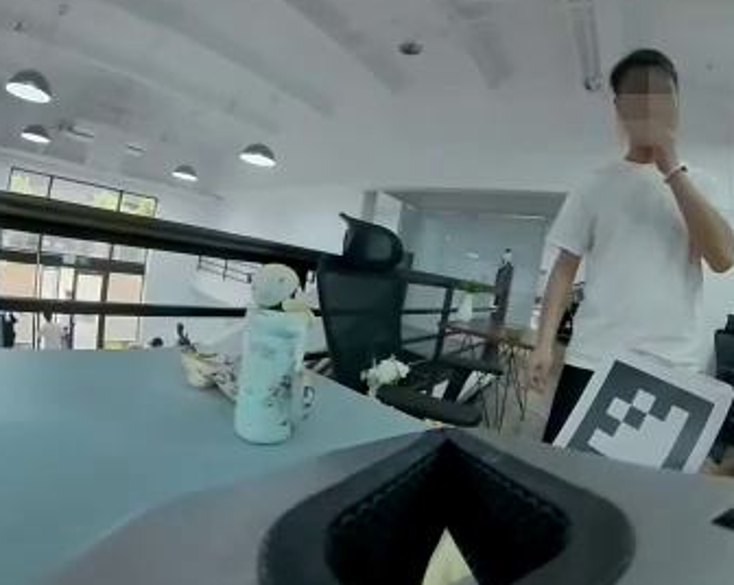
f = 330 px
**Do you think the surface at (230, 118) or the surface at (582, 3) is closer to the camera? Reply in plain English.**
The surface at (582, 3).

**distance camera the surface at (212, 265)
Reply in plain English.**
I'd say 614 centimeters.

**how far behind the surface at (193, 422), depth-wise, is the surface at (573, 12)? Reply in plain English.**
The gap is 162 centimeters.

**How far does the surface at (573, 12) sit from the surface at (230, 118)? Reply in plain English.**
574 centimeters

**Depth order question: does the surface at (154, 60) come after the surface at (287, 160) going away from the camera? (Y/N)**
N

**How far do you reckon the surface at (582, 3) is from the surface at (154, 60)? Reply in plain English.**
Best guess: 547 centimeters.

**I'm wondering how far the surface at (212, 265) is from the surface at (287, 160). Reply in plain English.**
Somewhere around 254 centimeters.

